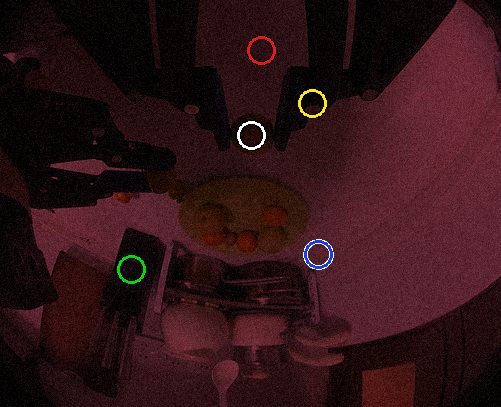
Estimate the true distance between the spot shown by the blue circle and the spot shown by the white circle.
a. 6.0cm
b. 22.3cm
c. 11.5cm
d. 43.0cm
d.

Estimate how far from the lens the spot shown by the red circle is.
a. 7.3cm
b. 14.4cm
b.

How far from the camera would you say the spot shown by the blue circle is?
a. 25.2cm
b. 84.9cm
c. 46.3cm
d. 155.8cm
c.

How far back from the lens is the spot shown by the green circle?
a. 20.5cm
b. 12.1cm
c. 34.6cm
c.

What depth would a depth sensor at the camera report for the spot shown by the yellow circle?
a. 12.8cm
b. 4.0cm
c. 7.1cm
c.

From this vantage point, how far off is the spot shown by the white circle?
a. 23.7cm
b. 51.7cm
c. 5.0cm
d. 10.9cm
d.

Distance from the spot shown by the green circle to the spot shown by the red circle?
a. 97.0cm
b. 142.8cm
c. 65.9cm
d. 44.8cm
d.

